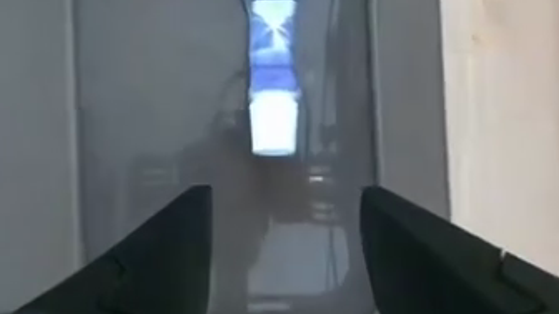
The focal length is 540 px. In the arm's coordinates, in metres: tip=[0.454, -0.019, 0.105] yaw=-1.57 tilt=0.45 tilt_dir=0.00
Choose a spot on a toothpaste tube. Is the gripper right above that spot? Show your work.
Toothpaste tube: at (273, 24)
Going straight down, the gripper lands at: (268, 196)
Offset right in the image ≈ 0.001 m
Offset up in the image ≈ 0.060 m
Image right, in the arm's axes = (cos(yaw), sin(yaw)) = (cos(-1.57), sin(-1.57)) = (0.001, -1.000)
Image up, in the arm's axes = (-sin(yaw), cos(yaw)) = (1.000, 0.001)
Move = offset right × image right + offset up × image up = 0.001 × (0.001, -1.000) + 0.060 × (1.000, 0.001) = (0.060, -0.001) m
Goal = tip + move = (0.454, -0.019) + (0.060, -0.001) = (0.514, -0.020) m
Length of the move = √(0.060² + (-0.001)²) = 0.060 m
Lined up (within 0.02 m)? 0.060 ≥ 0.02, so no
